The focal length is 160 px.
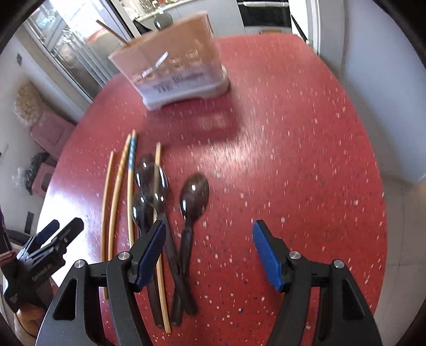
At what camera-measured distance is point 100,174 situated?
0.795 ft

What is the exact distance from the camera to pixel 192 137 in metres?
0.21

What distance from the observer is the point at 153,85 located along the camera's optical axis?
0.712ft

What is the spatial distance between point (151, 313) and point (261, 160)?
20.8 centimetres

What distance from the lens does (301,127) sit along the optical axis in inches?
6.52

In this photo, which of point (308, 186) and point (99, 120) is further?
point (99, 120)

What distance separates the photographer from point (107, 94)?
0.43 meters

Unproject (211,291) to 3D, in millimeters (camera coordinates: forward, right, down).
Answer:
(126, 3, 101)

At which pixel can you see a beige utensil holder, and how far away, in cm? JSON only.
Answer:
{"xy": [173, 66], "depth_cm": 18.4}

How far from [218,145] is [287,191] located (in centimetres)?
9.4

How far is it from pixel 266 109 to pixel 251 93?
4.4 centimetres

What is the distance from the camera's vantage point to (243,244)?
0.14 metres

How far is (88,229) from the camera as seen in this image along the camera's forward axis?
20.2 centimetres

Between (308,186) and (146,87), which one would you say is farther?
(146,87)

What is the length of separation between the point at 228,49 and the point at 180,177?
36.3 centimetres

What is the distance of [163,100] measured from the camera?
0.804ft

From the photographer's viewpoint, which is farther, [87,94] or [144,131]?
[87,94]

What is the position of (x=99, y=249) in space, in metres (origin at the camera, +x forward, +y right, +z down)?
(0.180, -0.156, 0.098)
